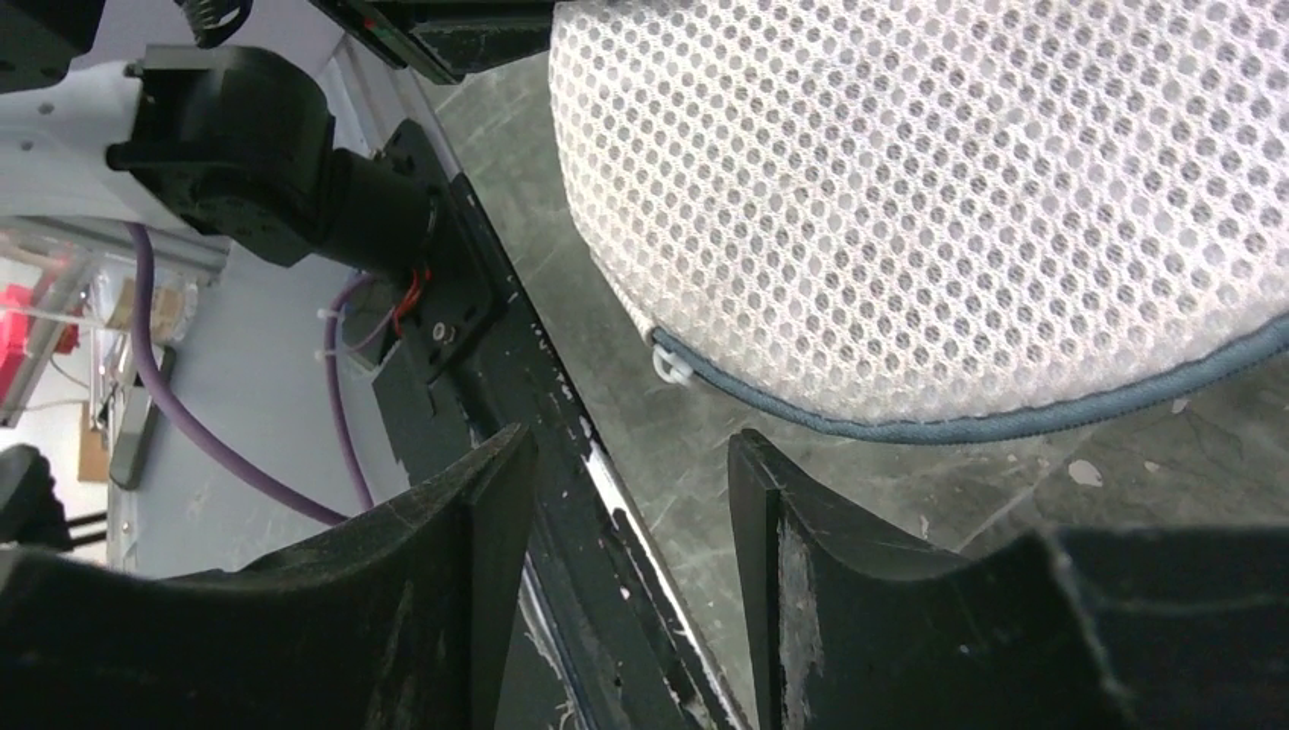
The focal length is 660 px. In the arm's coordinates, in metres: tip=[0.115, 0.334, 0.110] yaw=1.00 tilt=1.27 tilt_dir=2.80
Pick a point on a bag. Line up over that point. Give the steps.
Bag: at (943, 198)
Spot straight below the gripper: (819, 492)
Gap right in the picture ≈ 0.075 m
Gap up in the picture ≈ 0.029 m
Picture right, in the arm's axes = (cos(yaw), sin(yaw)) = (cos(1.00), sin(1.00)) = (0.540, 0.841)
Picture up, in the arm's axes = (-sin(yaw), cos(yaw)) = (-0.841, 0.540)
Move = gap right × picture right + gap up × picture up = 0.075 × (0.540, 0.841) + 0.029 × (-0.841, 0.540) = (0.016, 0.079) m
New position = tip + move = (0.115, 0.334) + (0.016, 0.079) = (0.131, 0.413) m
Distance to move = √(0.016² + 0.079²) = 0.081 m
Lined up already (within 0.02 m)? 0.081 ≥ 0.02, so no
